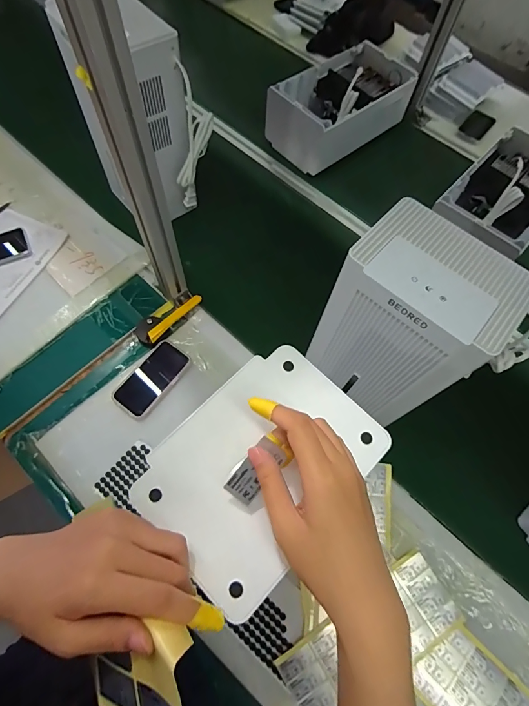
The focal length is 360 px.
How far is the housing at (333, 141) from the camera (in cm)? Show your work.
Edges: (275, 150), (409, 67)
Actual span ~ 41.3 cm
Span in the image = sqrt((409 - 275)**2 + (150 - 67)**2) = 158 px
Depth = focal length * actual span / span in the image = 360 * 41.3 / 158 = 94.1 cm
